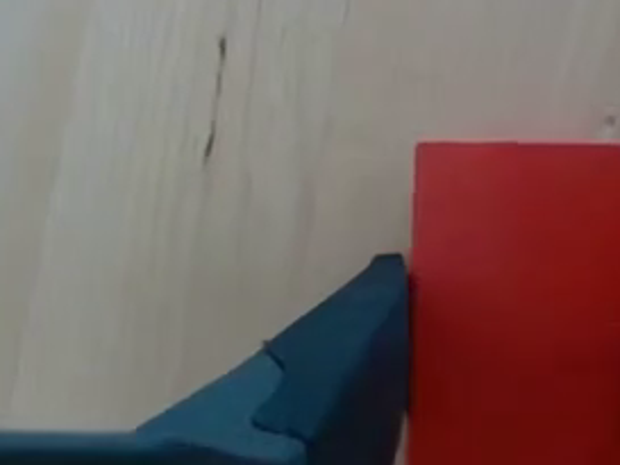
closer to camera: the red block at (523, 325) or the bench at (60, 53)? The red block is closer.
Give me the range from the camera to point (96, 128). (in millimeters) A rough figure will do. 127mm, roughly.
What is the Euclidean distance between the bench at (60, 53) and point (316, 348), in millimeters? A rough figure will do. About 77mm, straight-line.
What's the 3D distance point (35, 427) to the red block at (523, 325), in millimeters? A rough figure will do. Roughly 83mm in a straight line.
